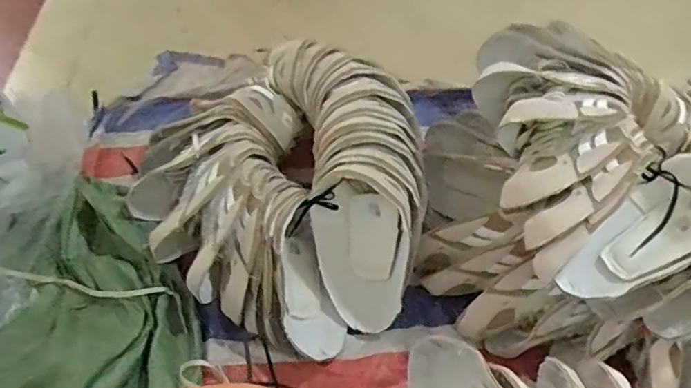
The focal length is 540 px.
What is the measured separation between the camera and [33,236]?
2.821 ft

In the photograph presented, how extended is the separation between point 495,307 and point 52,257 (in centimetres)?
68.1

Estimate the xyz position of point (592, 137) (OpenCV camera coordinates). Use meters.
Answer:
(0.324, -0.075, 0.702)

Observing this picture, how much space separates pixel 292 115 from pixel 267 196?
0.182 m

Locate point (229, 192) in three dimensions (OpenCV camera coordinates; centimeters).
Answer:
(-17.5, -0.3, 81.2)

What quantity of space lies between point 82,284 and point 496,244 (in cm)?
62.6

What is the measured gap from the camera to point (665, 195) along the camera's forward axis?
2.355ft

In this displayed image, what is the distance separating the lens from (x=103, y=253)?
83.3 centimetres

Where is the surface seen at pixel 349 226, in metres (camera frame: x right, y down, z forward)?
(0.006, 0.049, 0.818)

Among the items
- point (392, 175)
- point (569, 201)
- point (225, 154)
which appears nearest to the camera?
point (569, 201)

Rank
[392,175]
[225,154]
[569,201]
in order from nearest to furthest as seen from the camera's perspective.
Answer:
1. [569,201]
2. [392,175]
3. [225,154]

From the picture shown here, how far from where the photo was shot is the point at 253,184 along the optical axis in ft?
2.673

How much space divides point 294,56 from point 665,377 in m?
0.734

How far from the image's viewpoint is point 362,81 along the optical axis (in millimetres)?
860

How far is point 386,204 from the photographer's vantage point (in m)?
0.804

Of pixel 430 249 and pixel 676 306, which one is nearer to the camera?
pixel 676 306

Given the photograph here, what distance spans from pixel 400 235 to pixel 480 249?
120mm

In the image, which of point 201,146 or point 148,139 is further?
point 148,139

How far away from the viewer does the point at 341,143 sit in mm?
812

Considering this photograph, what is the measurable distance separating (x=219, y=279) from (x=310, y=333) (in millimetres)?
158

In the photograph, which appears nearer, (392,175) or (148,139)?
(392,175)

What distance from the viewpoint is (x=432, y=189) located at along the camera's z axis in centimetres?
97.3

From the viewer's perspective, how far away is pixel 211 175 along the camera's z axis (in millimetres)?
853
